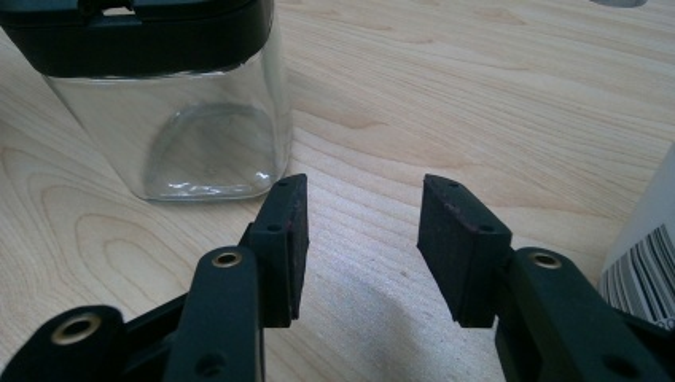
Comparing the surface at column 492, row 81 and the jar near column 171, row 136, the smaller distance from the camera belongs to the jar near column 171, row 136.
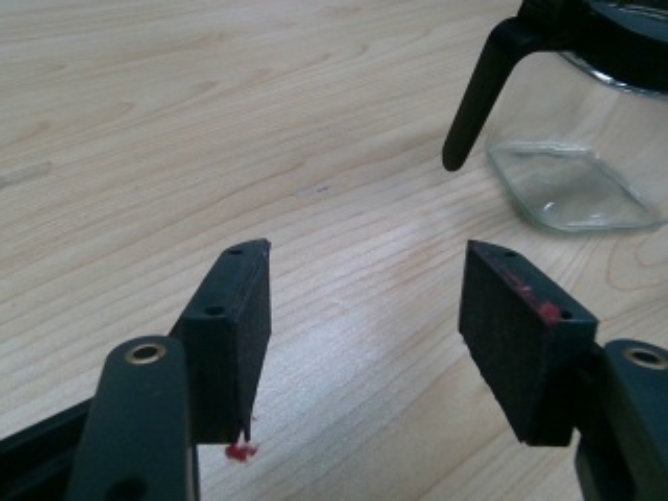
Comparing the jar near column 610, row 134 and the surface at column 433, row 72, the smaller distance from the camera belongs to the jar near column 610, row 134.
